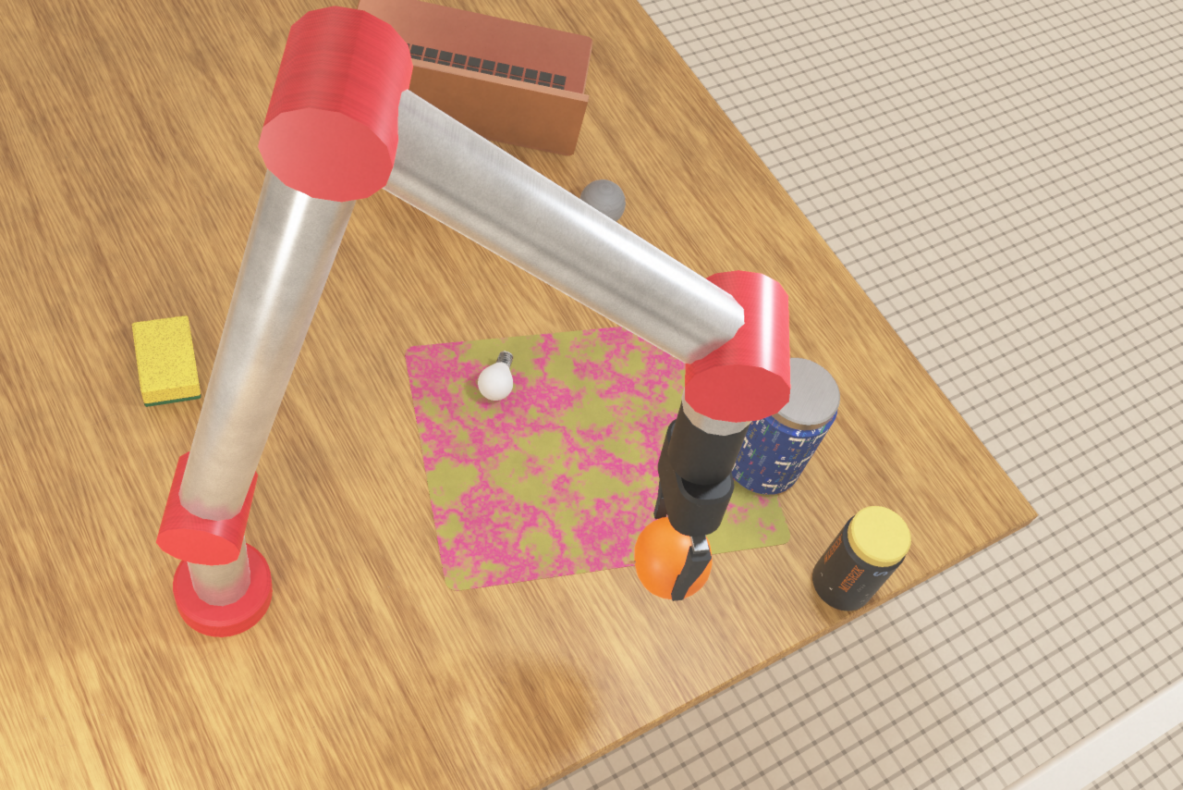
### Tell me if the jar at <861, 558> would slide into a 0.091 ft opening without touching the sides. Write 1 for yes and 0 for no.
0

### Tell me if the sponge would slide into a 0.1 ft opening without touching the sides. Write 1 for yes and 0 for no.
0

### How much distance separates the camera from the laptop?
5.6 ft

